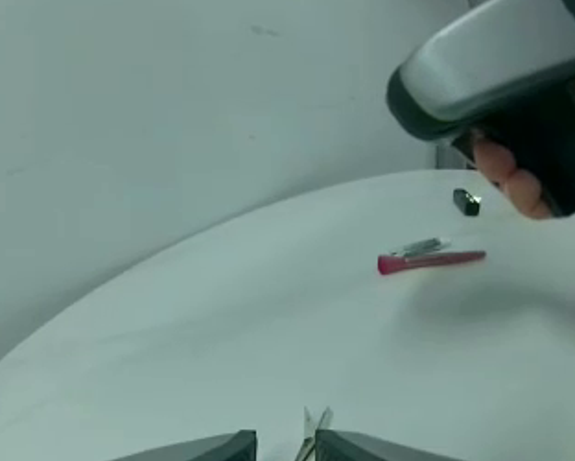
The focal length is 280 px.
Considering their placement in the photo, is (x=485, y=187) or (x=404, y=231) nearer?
(x=404, y=231)

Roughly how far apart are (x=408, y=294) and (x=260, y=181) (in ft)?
1.237

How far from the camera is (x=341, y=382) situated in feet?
0.478

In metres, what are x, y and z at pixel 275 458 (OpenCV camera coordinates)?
(-0.007, 0.111, 0.107)

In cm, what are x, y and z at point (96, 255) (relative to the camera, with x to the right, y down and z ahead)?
(-26.0, 2.3, 34.2)

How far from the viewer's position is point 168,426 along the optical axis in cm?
13.2

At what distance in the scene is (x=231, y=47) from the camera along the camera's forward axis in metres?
0.448

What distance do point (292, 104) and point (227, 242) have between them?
33.4cm

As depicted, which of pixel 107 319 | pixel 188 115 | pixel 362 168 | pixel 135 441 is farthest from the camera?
pixel 362 168

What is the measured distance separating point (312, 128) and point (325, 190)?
149 millimetres

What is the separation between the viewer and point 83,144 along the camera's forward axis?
321 millimetres

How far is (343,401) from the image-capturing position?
13.3cm

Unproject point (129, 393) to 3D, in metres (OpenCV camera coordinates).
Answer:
(-0.114, 0.109, 0.159)

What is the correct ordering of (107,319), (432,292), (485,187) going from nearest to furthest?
(432,292) → (107,319) → (485,187)

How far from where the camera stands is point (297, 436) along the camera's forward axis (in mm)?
117

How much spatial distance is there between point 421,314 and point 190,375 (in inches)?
6.91

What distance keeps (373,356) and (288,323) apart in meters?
0.072

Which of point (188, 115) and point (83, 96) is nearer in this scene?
point (83, 96)

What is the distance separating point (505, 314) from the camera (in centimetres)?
17.2

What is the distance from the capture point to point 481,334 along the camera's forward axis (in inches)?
6.25

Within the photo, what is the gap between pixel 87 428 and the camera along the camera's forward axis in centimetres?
13.2

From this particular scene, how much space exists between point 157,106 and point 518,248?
496 mm
